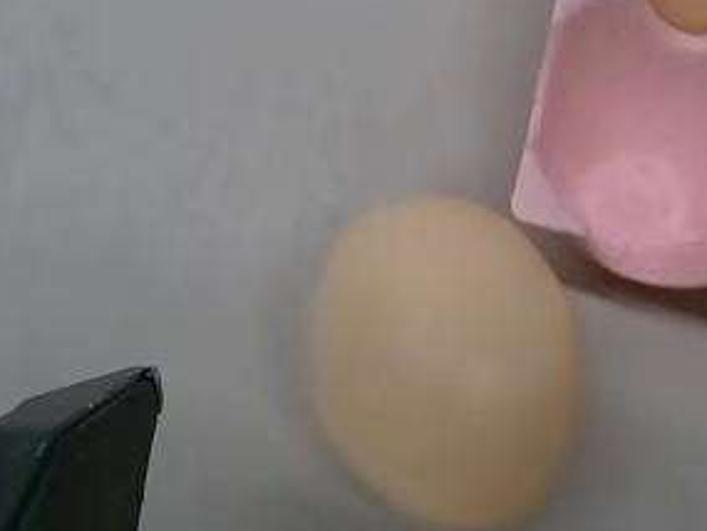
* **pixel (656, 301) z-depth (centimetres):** 17.6
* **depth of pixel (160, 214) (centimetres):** 17.1
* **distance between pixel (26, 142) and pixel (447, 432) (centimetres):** 9.2
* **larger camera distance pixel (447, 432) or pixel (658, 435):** pixel (658, 435)
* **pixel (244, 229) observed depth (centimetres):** 17.1
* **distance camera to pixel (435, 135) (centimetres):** 18.2
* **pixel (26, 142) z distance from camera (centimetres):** 17.5
